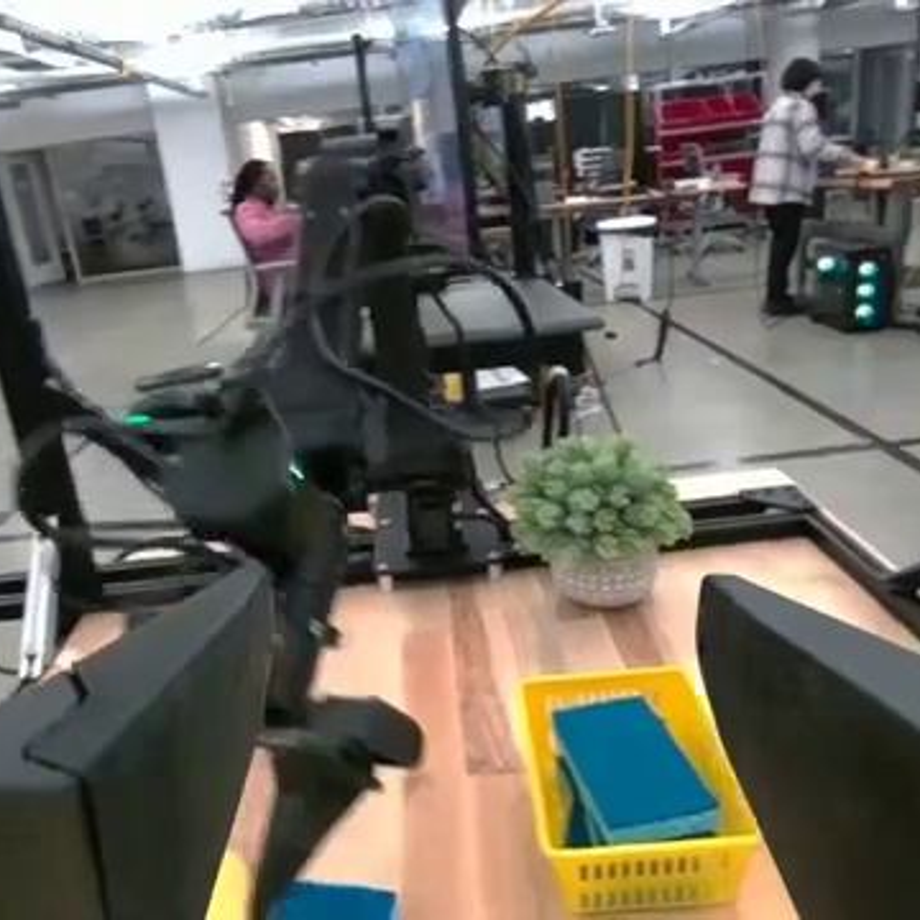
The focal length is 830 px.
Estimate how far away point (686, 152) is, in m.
5.394
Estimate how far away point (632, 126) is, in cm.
526.3
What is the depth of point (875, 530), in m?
2.692
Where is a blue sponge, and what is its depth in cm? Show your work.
Location: (640, 788)
Opposite edges: (575, 793), (683, 754)
Span in pixels = √((683 - 575)² + (793 - 754)²) = 115 px
Real span ≈ 6.8 cm
Distance from the camera = focal length · real span / span in pixels = 830 · 6.8 / 115 = 49.1 cm
